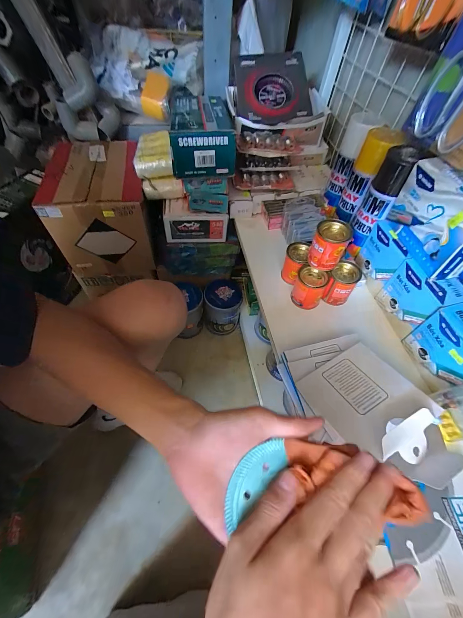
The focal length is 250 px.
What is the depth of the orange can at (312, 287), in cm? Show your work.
Edges: (316, 268), (300, 308)
Actual size ≈ 7.9 cm
Size in pixels = √((316 − 300)² + (308 − 268)²) = 43 px
Depth = focal length × actual size ÷ size in pixels = 250 × 7.9 ÷ 43 = 45.9 cm
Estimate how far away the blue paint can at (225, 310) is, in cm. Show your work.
Edges: (222, 279), (222, 335)
Actual size ≈ 18.0 cm
Size in pixels = 335 − 279 = 56 px
Depth = focal length × actual size ÷ size in pixels = 250 × 18.0 ÷ 56 = 80.4 cm
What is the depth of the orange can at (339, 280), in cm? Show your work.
Edges: (354, 262), (327, 303)
Actual size ≈ 9.3 cm
Size in pixels = √((354 − 327)² + (303 − 262)²) = 49 px
Depth = focal length × actual size ÷ size in pixels = 250 × 9.3 ÷ 49 = 47.4 cm
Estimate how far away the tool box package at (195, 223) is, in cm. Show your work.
Edges: (163, 220), (228, 220)
Actual size ≈ 16.1 cm
Size in pixels = 228 − 163 = 65 px
Depth = focal length × actual size ÷ size in pixels = 250 × 16.1 ÷ 65 = 61.9 cm
